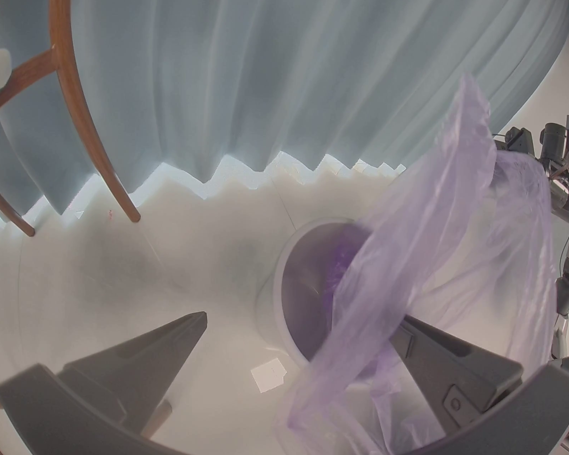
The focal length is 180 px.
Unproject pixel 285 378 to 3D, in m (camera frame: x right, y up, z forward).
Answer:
(0.000, -0.323, 0.329)

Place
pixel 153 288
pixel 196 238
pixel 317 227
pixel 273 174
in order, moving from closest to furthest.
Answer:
pixel 317 227
pixel 153 288
pixel 196 238
pixel 273 174

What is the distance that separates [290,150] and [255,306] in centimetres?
48.7

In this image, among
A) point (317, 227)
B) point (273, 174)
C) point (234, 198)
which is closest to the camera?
point (317, 227)

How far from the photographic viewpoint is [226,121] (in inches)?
16.23

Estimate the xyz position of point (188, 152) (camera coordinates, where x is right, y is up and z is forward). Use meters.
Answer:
(-0.235, 0.182, 0.401)

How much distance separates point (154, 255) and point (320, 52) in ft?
2.042

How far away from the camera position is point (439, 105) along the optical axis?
1.761ft

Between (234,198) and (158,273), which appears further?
(234,198)

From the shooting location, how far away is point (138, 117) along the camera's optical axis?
29.5 cm

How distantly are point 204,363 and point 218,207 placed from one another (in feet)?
1.236

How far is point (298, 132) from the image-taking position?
536 mm

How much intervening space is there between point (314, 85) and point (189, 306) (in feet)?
2.016

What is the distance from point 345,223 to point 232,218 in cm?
31.9

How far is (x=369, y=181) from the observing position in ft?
2.587

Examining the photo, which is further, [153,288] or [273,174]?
[273,174]

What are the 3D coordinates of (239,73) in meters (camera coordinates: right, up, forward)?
(-0.102, 0.342, 0.330)

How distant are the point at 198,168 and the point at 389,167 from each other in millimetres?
991

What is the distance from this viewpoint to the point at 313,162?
2.020 ft

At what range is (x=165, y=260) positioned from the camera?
0.376 meters

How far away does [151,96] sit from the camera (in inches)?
11.61

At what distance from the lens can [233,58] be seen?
0.884ft

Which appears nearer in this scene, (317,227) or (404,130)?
(317,227)
